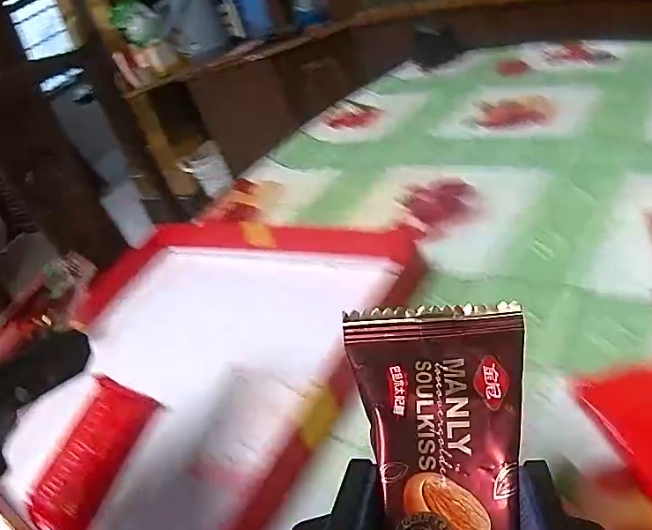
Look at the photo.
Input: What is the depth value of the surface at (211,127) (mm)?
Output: 1916 mm
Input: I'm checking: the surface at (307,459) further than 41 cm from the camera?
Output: No
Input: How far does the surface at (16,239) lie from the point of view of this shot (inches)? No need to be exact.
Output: 138 in
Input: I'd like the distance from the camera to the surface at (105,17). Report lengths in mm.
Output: 1951 mm
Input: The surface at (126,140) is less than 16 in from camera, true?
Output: No
